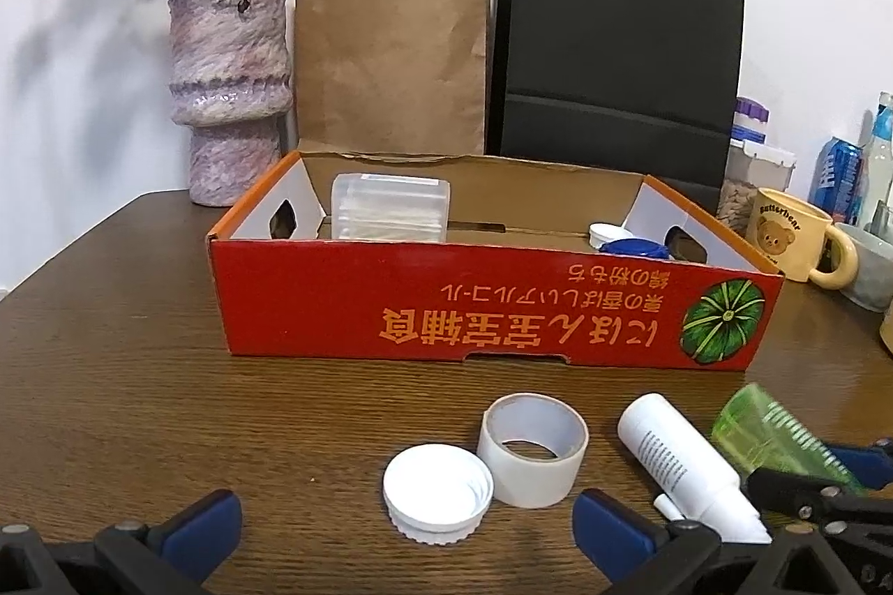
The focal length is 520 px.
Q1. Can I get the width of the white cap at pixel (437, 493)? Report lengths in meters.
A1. 0.041 meters

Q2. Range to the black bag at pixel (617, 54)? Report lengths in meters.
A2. 0.415 meters

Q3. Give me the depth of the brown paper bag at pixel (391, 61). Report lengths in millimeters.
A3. 473 millimeters

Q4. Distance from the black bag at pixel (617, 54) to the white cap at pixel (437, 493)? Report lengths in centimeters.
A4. 46.3 centimeters

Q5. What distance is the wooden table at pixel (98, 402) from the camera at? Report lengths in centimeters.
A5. 24.6 centimeters

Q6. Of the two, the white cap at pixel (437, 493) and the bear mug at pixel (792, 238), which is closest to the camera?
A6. The white cap

